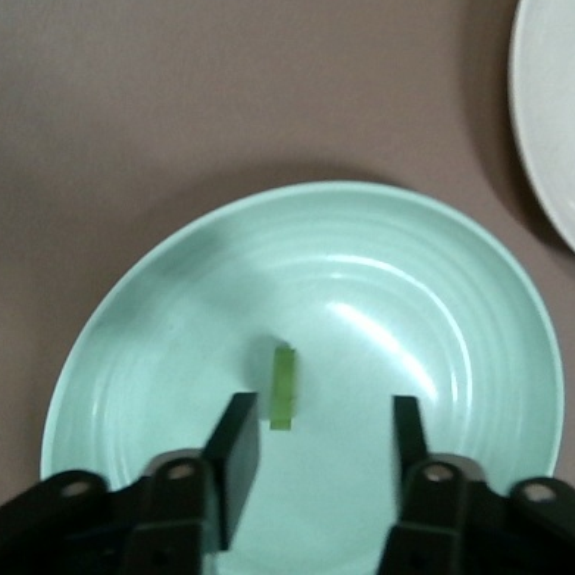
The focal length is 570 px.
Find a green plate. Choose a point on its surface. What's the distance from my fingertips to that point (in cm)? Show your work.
Where the fingertips would meet: at (324, 443), depth ≈ 16.4 cm
Green plate: at (393, 294), depth ≈ 23.4 cm
Ahead = object depth - fingertip depth = 23.4 - 16.4 = 7.0 cm
Right of the fingertips ≈ 2.4 cm
Down from the fingertips ≈ -3.5 cm
Distance = √(ahead² + right² + down²) = √(7.0² + 2.4² + (-3.5)²) = 8.2 cm
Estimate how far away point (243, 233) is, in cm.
20.7
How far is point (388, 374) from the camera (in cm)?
23.8
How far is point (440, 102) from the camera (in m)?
0.24
